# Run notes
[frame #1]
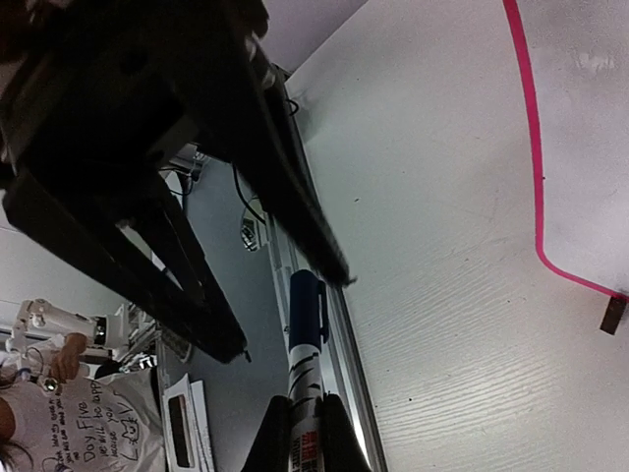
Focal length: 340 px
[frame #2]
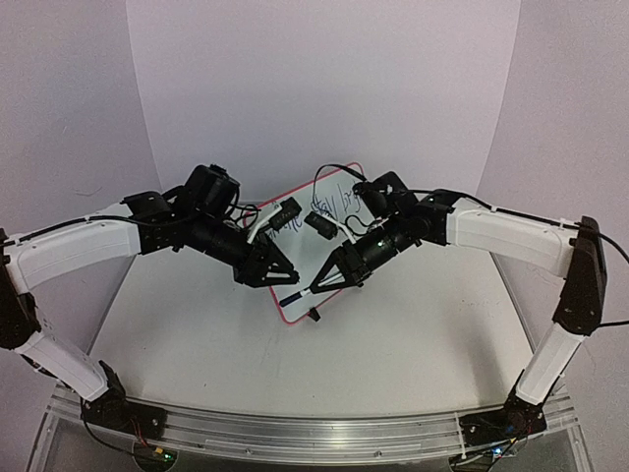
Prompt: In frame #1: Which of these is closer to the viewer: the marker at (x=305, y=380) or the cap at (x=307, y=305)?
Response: The marker

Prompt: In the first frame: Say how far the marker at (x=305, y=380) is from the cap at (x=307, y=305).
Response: ~1.3 in

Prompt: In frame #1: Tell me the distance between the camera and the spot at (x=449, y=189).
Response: ~12.3 in

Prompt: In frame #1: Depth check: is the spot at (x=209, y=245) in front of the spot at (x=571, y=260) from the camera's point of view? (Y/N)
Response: N

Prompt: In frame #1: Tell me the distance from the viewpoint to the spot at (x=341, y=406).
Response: ~3.2 in

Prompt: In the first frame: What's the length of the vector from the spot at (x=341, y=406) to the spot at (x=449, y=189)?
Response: ~11.0 in

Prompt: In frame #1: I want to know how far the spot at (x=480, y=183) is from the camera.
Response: ~11.4 in

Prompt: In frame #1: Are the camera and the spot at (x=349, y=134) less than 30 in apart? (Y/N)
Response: Y

